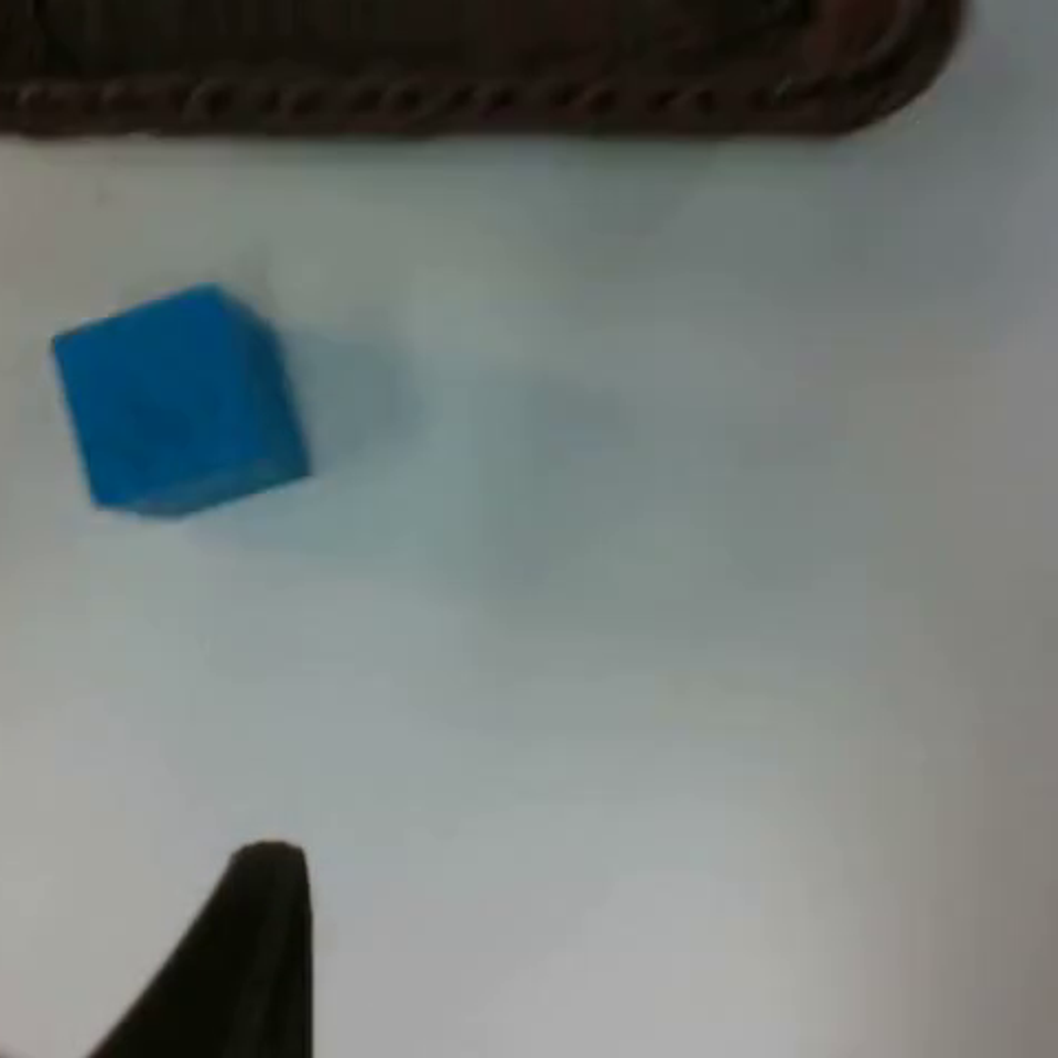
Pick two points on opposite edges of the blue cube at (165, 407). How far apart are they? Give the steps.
Real span ~ 6.1 cm
Opposite edges: (76, 431), (285, 375)
Apparent span = sqrt((285 - 76)**2 + (431 - 375)**2) = 216 px
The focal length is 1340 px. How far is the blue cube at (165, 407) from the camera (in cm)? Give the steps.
Distance from the camera = focal length * real span / apparent span = 1340 * 6.1 / 216 = 37.8 cm
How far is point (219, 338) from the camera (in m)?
0.345
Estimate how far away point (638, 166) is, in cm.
36.8
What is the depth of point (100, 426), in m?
0.353
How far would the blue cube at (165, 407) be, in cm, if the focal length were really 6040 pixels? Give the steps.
Distance from the camera = focal length * real span / apparent span = 6040 * 6.1 / 216 = 170.6 cm
